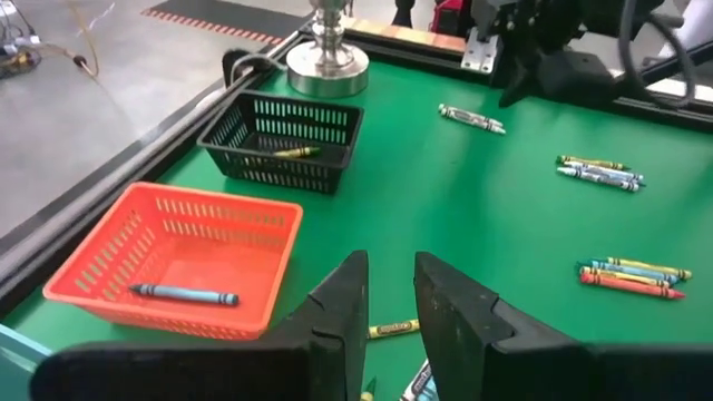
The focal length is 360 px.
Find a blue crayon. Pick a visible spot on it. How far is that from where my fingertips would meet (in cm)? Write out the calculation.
Where the fingertips would meet: at (393, 267), depth ≈ 11.0 cm
Blue crayon: at (184, 294), depth ≈ 29.4 cm
Forward = object depth − fingertip depth = 29.4 − 11.0 = 18.4 cm
Right of the fingertips ≈ -15.4 cm
Down from the fingertips ≈ 5.5 cm
Total distance = √(forward² + right² + down²) = √(18.4² + (-15.4)² + 5.5²) = 24.6 cm
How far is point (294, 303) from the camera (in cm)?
30.8
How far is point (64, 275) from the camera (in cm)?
24.9
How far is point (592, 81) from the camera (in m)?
0.313
